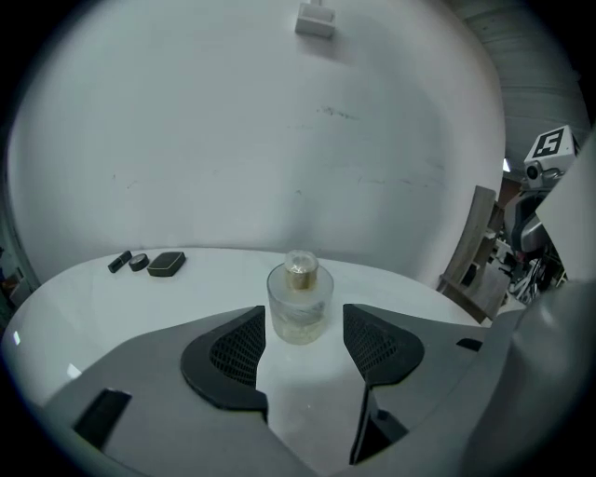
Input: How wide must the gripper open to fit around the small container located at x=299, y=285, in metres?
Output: 0.058 metres
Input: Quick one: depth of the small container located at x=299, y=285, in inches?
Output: 4.7 inches
